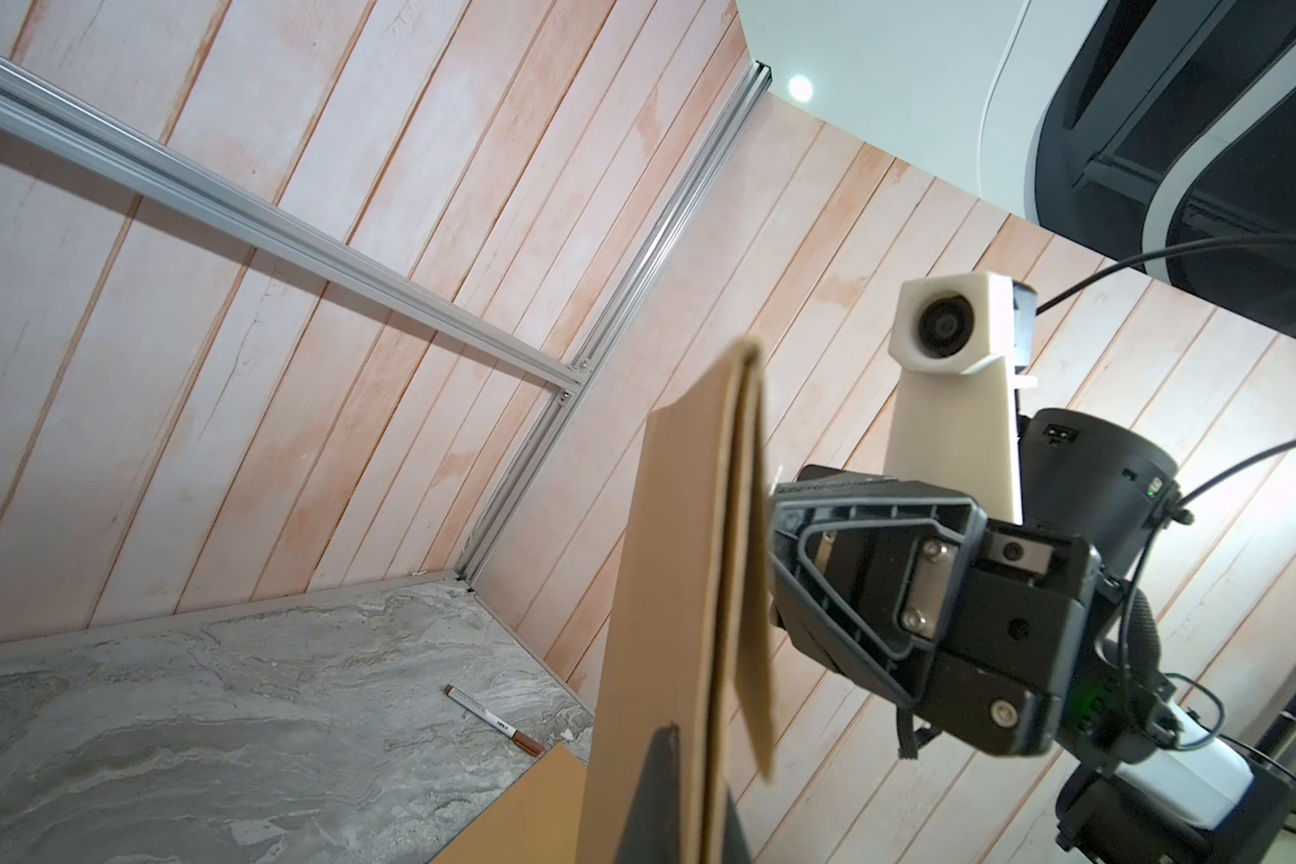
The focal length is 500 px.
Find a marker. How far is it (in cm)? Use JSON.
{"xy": [467, 702], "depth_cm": 61.2}
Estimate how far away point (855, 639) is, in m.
0.152
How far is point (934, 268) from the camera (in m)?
0.760
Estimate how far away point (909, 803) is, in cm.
70.4
